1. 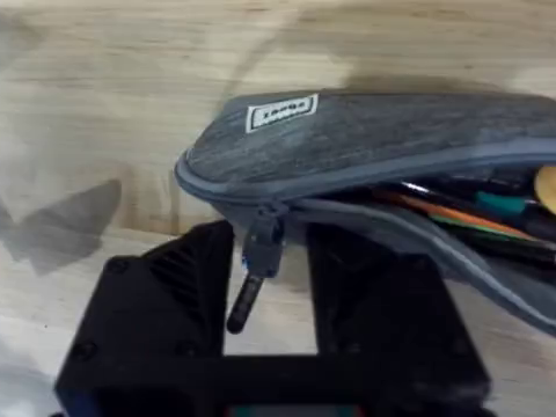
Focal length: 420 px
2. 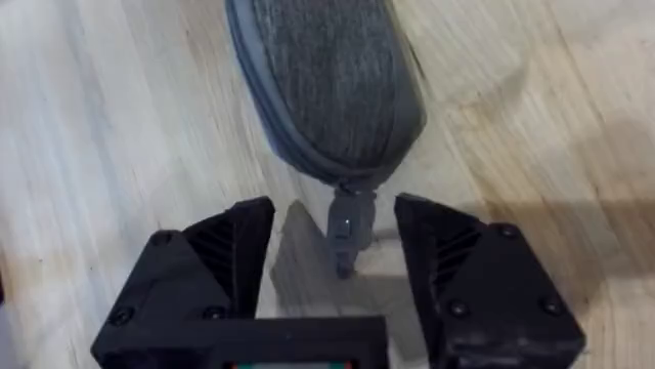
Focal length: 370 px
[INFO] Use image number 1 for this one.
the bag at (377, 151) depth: 16.0 cm
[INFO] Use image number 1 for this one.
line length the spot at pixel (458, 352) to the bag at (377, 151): 9.0 cm
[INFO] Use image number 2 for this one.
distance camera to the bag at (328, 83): 15.5 cm
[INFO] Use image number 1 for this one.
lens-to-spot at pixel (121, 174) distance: 28.2 cm
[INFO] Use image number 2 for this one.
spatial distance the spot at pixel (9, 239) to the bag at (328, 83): 35.9 cm
